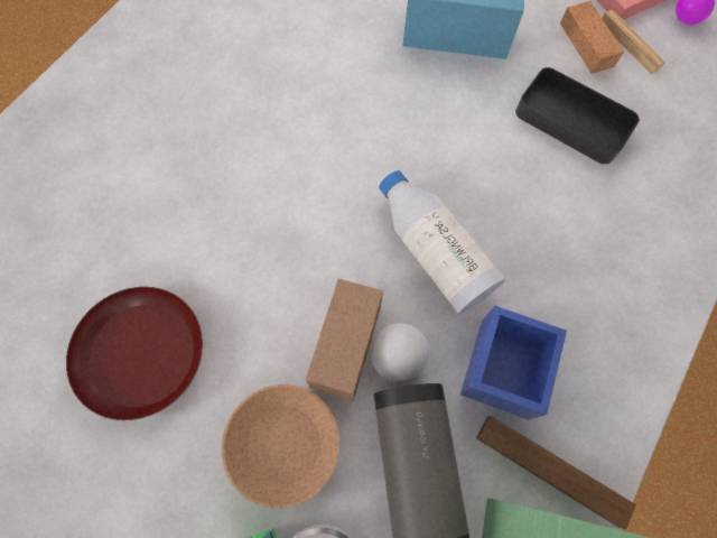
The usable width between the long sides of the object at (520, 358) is 0.055 m.
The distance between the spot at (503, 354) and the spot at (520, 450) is 0.091 m.
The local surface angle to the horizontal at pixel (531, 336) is 89°.
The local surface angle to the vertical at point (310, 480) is 40°.
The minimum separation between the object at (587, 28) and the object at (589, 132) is 0.043 m.
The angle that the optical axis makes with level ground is 70°.
